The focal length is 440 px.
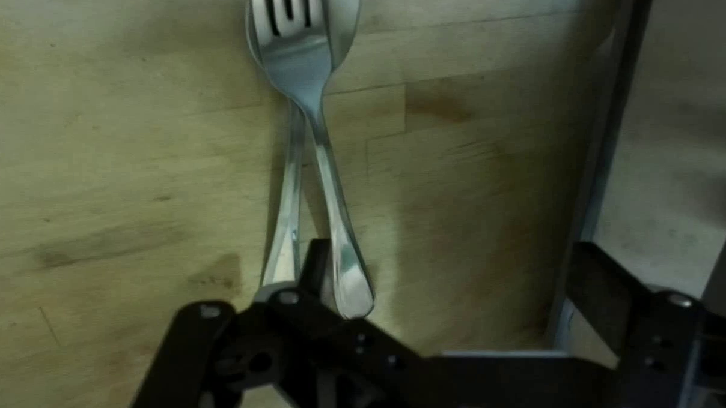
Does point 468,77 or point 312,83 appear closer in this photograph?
point 312,83

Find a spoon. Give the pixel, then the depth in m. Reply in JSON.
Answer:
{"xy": [289, 230], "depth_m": 0.208}

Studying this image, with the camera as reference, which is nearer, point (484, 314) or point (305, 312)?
point (305, 312)

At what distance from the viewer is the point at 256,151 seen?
187mm

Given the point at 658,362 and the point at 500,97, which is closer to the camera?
the point at 658,362

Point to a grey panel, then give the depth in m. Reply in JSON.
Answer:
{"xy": [668, 139], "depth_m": 0.164}

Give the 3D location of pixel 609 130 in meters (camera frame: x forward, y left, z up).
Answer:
(0.191, -0.107, 0.032)

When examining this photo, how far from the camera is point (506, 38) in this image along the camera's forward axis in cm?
20.8

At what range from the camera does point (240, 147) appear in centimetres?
18.4

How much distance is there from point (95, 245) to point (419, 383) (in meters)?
0.157

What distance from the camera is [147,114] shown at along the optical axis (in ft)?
0.541

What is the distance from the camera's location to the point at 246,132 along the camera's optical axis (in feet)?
0.597

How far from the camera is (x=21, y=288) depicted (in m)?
0.175

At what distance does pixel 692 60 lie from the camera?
15.1 cm

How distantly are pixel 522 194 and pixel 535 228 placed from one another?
31mm

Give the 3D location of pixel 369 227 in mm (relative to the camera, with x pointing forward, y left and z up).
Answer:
(228, -4, -12)

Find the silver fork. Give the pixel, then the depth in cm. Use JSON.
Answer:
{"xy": [301, 62], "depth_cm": 16.9}

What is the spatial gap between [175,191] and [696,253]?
0.202 m

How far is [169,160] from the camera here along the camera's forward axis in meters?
0.175

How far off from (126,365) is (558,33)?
0.263 meters
